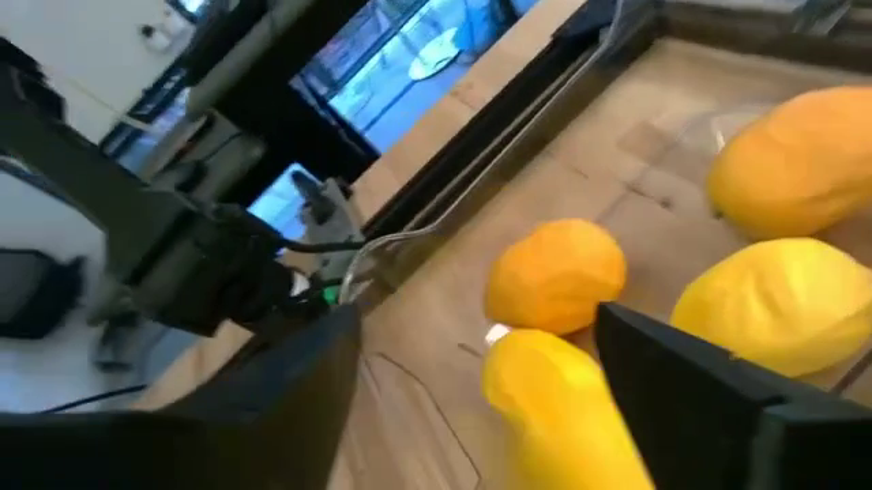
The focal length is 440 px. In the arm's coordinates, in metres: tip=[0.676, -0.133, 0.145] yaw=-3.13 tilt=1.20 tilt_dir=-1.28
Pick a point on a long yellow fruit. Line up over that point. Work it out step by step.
Long yellow fruit: pixel (559, 407)
Where the gripper would land: (614, 431)
Offset right in the picture ~ -0.019 m
Offset up in the picture ~ 0.012 m
Picture right, in the arm's axes = (cos(yaw), sin(yaw)) = (cos(-3.13), sin(-3.13)) = (-1.000, -0.012)
Picture up, in the arm's axes = (-sin(yaw), cos(yaw)) = (0.012, -1.000)
Move = offset right * picture right + offset up * picture up = -0.019 * (-1.000, -0.012) + 0.012 * (0.012, -1.000) = (0.019, -0.012) m
Target = tip + move = (0.676, -0.133) + (0.019, -0.012) = (0.695, -0.145) m
Length of the move = sqrt(0.019**2 + (-0.012)**2) = 0.022 m
Lined up already (within 0.02 m)? 0.022 >= 0.02, so no
